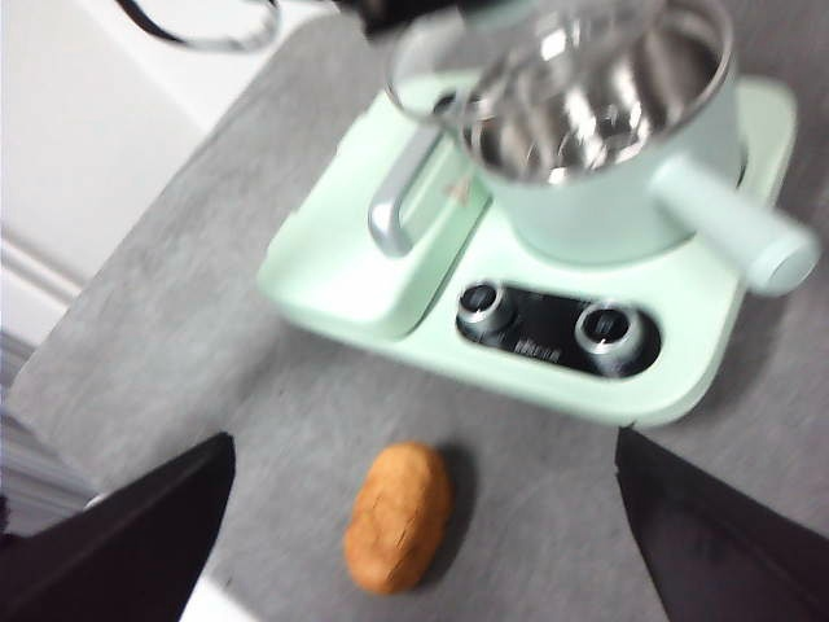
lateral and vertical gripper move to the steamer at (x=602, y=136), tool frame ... Right: 11cm, then up: 4cm.
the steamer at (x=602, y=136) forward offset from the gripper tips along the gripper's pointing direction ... 26cm.
